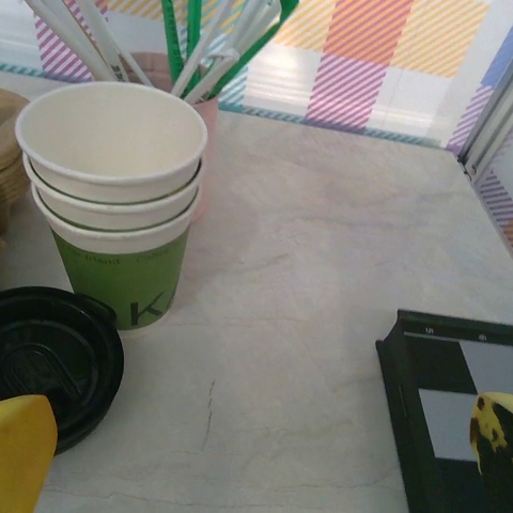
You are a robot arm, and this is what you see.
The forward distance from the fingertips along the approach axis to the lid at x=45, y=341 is 12.7 centimetres.
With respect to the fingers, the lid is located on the left.
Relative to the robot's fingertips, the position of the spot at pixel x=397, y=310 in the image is higher.
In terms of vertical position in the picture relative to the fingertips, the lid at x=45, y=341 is further up.
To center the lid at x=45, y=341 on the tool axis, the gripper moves 12.4 centimetres to the left and 7.8 centimetres down.
